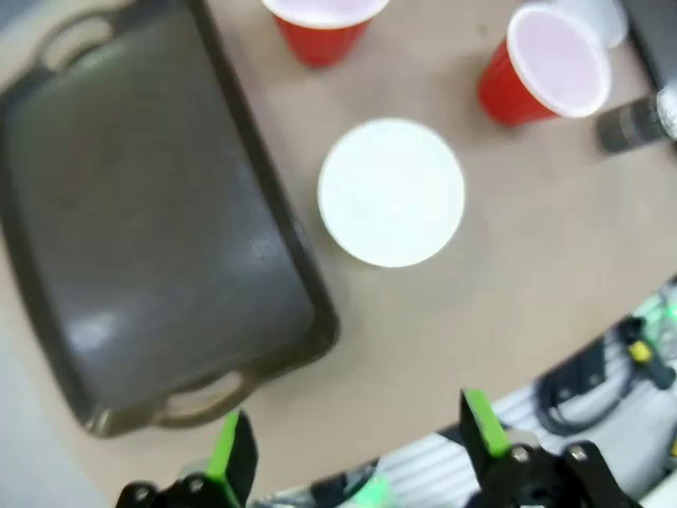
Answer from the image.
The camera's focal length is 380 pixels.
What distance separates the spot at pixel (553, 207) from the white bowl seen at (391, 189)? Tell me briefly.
8.7in or so.
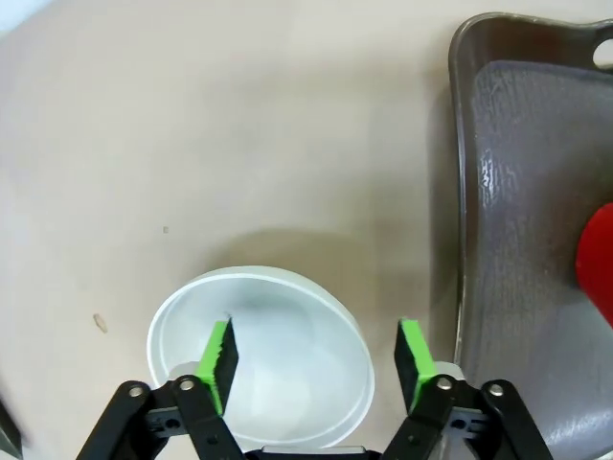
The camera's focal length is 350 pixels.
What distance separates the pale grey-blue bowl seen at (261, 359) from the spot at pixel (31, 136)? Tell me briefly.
8.7in or so.
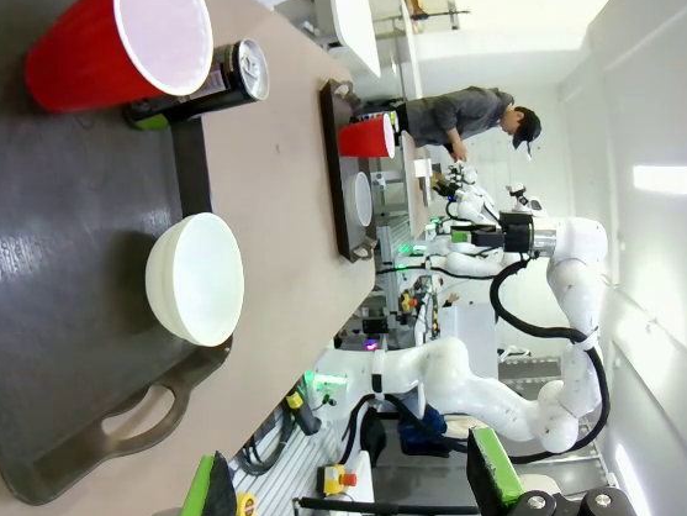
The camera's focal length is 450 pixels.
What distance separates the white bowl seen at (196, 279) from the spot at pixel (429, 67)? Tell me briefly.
166.1in or so.
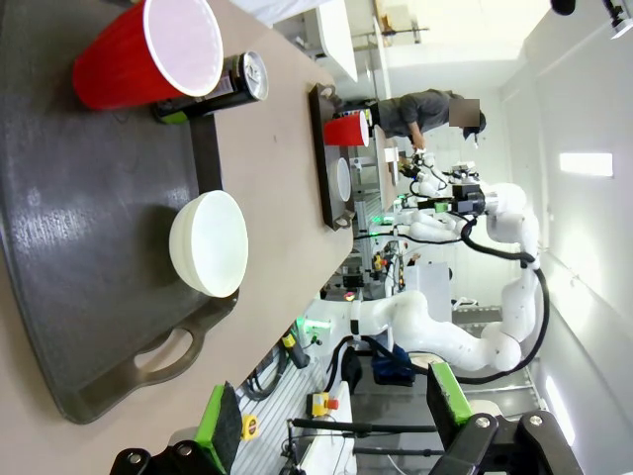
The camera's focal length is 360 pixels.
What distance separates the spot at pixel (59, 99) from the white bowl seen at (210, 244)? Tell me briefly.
8.3in or so.
